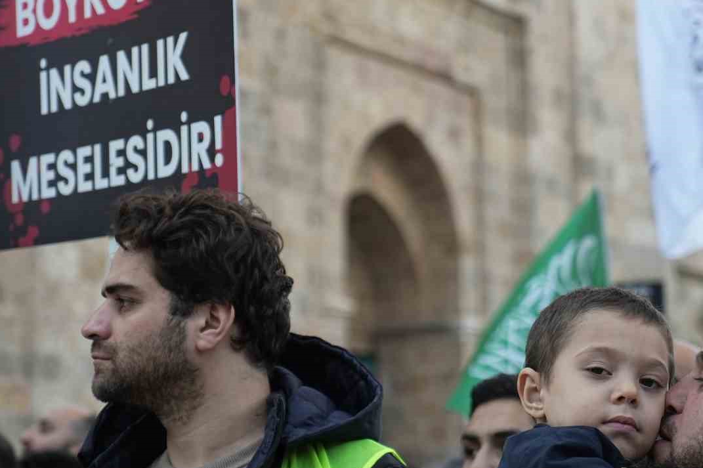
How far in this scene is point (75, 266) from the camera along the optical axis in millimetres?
13105

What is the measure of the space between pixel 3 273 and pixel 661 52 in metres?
5.87

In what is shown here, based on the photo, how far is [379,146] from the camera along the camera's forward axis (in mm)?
17909

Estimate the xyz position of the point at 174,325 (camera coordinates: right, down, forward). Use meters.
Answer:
(-0.38, 0.20, 3.27)

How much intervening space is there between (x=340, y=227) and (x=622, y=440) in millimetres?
13467

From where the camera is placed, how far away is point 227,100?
417 centimetres

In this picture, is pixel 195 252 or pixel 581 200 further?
pixel 581 200

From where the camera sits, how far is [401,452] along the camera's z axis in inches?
686

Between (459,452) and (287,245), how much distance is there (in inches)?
126

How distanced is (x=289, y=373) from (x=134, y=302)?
37 cm

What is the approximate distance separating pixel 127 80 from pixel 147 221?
1187mm

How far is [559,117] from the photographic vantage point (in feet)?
64.0

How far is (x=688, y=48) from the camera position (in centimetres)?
945

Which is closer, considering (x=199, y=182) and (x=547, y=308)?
(x=547, y=308)

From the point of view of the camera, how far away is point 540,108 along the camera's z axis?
62.7ft

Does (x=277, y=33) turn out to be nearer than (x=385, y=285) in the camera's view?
Yes

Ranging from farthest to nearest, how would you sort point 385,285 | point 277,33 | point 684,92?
point 385,285
point 277,33
point 684,92

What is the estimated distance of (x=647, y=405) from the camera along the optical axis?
2837 mm

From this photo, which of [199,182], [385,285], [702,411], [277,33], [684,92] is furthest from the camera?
[385,285]

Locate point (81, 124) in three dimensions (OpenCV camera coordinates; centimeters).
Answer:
(-80, -33, 453)

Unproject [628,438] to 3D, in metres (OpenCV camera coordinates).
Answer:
(0.52, 0.38, 2.80)

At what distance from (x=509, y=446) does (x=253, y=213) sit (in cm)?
98

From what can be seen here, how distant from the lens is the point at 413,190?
18174mm
